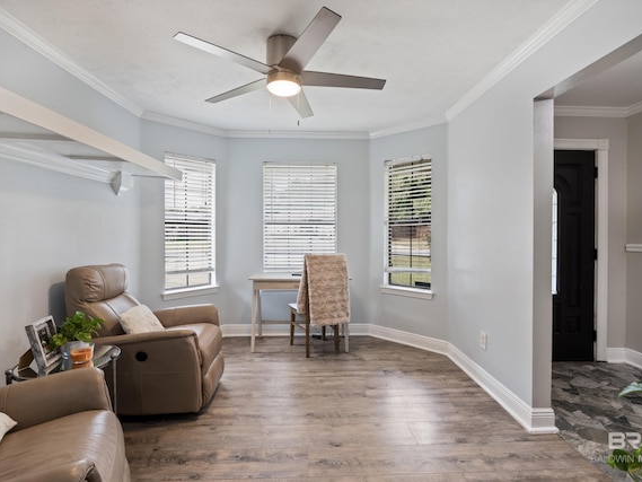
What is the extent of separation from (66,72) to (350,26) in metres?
2.14

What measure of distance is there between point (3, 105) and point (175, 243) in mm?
2683

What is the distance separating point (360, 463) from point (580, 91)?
11.4 feet

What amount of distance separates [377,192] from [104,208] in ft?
9.63

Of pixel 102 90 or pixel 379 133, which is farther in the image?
pixel 379 133

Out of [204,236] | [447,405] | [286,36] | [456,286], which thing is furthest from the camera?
[204,236]

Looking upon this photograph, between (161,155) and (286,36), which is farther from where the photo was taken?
(161,155)

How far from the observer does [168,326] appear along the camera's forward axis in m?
3.05

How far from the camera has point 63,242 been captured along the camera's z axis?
267 cm

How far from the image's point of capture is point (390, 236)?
4359mm

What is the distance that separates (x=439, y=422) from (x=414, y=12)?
2.60 m

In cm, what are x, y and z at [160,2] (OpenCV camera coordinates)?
(-89, -132, 198)

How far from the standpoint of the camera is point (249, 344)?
4.14m

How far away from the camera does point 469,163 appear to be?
3.26 meters

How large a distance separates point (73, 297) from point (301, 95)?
2.10 metres

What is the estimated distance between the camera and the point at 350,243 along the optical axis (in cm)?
454

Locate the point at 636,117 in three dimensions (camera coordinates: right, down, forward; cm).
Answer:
(304, -118, 341)

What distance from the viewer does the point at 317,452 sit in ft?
6.94

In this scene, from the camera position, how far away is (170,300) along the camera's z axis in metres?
3.99

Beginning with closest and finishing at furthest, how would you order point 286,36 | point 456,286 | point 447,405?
point 286,36 < point 447,405 < point 456,286

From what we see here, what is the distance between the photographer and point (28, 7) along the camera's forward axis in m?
2.03

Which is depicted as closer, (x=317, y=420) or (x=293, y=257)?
(x=317, y=420)

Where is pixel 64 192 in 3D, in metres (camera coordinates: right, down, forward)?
(-1.92, -0.36, 2.68)
